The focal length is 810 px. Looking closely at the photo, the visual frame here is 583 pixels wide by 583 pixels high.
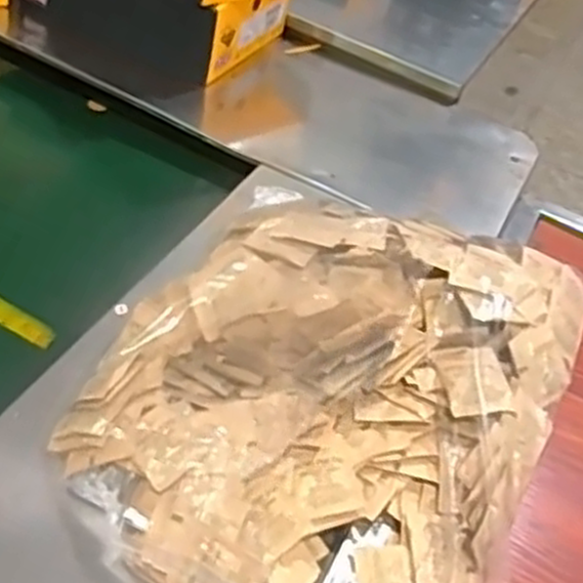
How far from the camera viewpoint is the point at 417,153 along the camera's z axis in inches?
41.53

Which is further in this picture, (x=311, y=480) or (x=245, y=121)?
(x=245, y=121)

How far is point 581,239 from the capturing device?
2.951ft

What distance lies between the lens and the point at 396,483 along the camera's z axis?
619 millimetres

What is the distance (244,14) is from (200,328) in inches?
19.63

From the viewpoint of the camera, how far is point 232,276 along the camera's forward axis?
2.248ft

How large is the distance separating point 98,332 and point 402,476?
0.286 meters

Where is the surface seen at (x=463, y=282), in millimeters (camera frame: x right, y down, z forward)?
(142, -9, 689)

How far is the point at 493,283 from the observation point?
0.693 meters

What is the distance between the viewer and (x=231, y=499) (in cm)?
57.7

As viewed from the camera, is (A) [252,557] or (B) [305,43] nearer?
(A) [252,557]

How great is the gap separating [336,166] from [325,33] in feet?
0.652

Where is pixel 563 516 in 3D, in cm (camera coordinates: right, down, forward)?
(21.1, 17.4, 67.4)

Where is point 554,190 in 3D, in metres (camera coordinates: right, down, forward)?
(0.741, -0.291, 2.328)

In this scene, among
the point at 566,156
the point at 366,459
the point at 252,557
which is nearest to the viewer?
the point at 252,557

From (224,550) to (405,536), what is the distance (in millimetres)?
131

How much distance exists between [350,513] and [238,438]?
0.311ft

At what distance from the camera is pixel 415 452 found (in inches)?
24.70

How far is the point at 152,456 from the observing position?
0.581 meters

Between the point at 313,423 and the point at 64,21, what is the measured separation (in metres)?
0.706

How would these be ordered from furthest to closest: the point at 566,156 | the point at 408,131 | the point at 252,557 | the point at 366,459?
1. the point at 566,156
2. the point at 408,131
3. the point at 366,459
4. the point at 252,557

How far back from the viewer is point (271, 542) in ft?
1.854

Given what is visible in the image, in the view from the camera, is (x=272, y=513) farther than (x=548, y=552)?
No
